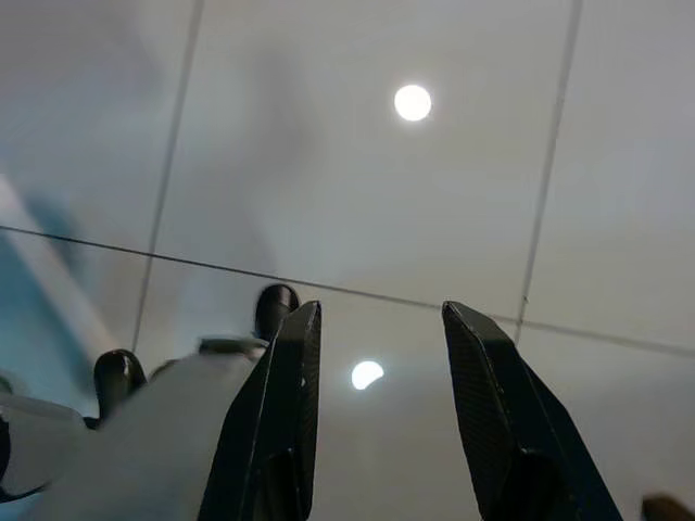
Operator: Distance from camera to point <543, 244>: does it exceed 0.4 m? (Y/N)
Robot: Y
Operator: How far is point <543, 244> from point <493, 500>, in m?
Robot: 0.713 m
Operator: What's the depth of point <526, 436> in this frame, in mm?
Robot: 69 mm
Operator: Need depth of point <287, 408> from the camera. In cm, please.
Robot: 7.8 cm
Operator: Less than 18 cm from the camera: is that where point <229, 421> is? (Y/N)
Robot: Y
